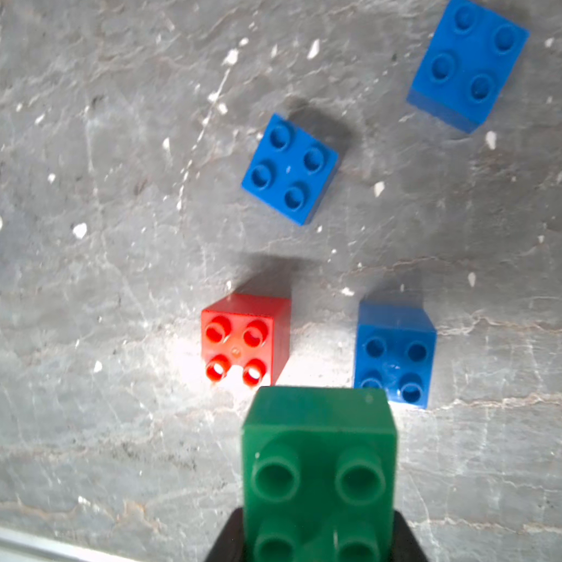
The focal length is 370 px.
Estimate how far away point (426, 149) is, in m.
0.164
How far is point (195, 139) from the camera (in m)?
0.176
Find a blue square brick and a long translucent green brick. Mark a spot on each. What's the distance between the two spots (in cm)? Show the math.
Blue square brick: at (395, 329), depth ≈ 14.8 cm
Long translucent green brick: at (319, 438), depth ≈ 6.9 cm
Difference in the image plane ≈ 3.5 cm
Depth difference = 14.8 − 6.9 = 7.9 cm
Total distance = √(difference in the image plane² + depth difference²) = √(3.5² + 7.9²) = 8.6 cm
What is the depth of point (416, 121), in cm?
16.2
